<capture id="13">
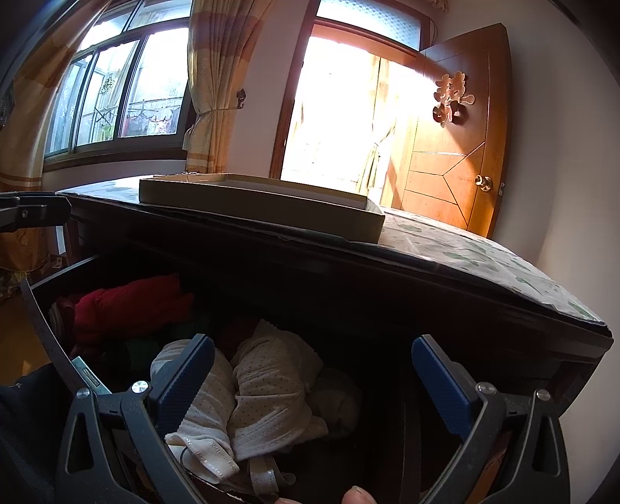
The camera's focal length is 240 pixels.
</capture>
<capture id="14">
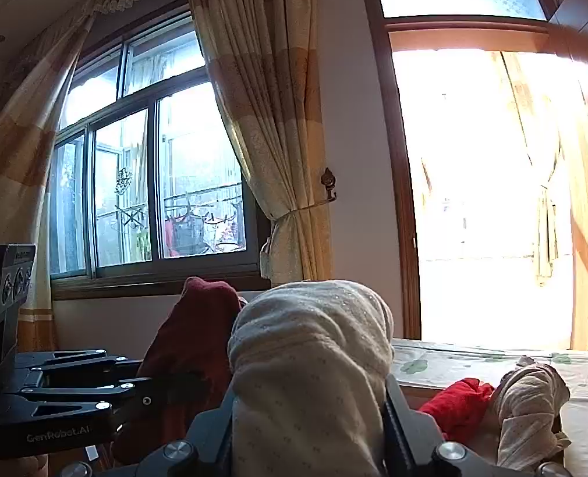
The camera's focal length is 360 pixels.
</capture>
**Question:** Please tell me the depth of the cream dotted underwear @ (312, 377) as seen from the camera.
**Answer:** About 7.2 cm.

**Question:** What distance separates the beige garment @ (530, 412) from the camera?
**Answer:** About 19.1 cm.

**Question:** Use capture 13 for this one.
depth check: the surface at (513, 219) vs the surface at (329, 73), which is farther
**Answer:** The surface at (329, 73).

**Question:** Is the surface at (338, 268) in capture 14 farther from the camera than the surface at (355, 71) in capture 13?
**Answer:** No.

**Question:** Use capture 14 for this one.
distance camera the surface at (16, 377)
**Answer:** About 13.6 cm.

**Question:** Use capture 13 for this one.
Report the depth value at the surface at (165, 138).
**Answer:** About 84.0 cm.

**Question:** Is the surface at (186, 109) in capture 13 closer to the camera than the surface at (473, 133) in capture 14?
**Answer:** Yes.

